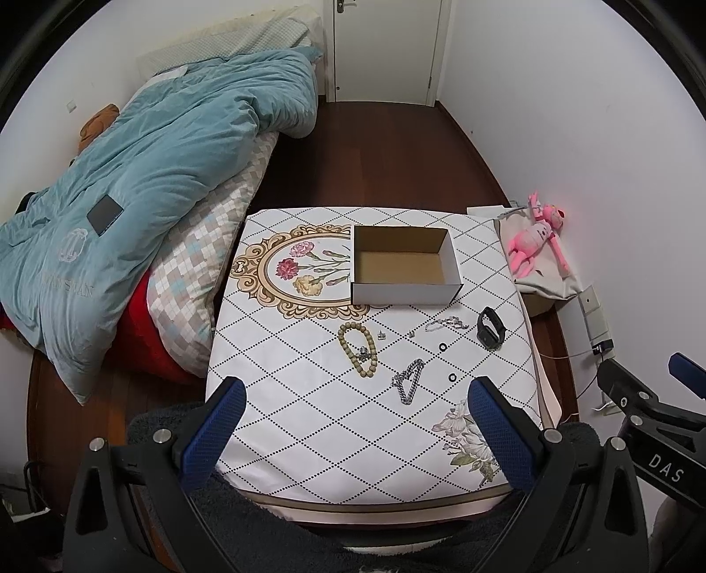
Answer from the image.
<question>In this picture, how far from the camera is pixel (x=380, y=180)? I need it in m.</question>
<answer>1.288</answer>
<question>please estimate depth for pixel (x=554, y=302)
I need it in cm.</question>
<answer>83.7</answer>
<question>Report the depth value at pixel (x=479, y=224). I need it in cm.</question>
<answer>56.5</answer>
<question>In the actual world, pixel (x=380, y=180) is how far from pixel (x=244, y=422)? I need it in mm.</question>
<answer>1256</answer>
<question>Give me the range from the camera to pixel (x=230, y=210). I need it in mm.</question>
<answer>558</answer>
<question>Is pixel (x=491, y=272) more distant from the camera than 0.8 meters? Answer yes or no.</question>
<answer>no</answer>
